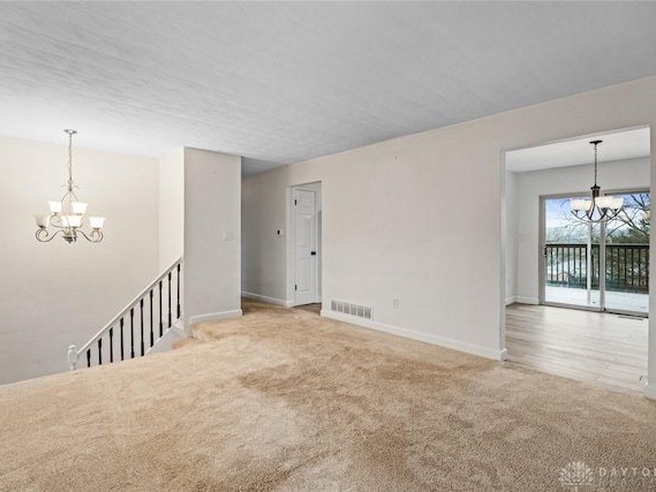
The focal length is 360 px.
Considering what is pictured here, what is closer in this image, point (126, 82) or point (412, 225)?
point (126, 82)

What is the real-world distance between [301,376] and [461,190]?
255cm

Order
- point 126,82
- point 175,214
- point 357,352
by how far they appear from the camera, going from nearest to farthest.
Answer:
point 126,82 → point 357,352 → point 175,214

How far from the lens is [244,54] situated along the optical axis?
7.69 feet

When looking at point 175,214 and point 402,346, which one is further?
point 175,214

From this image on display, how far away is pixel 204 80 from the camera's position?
107 inches

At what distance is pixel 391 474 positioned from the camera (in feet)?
6.24

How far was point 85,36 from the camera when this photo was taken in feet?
6.86

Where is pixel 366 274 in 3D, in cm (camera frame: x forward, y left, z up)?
(495, -52, -39)

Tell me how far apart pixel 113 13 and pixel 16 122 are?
272cm

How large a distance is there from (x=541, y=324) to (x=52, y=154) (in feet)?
23.5

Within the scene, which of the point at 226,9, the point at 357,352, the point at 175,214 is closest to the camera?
the point at 226,9

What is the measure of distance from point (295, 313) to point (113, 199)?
3150 millimetres

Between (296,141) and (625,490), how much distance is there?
4140mm

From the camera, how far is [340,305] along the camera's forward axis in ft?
17.4

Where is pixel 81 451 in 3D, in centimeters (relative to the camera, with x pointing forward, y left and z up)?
(206, 144, -119)

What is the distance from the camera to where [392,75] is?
8.85 ft

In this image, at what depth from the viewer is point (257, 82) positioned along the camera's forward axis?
2773 mm

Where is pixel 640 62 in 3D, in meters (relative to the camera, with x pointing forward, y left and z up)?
(2.58, -2.17, 1.28)

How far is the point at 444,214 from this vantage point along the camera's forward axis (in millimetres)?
4096

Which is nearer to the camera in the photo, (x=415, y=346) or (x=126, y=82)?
(x=126, y=82)

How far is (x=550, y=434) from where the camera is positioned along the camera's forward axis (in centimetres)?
229

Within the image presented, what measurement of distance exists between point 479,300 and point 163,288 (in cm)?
422
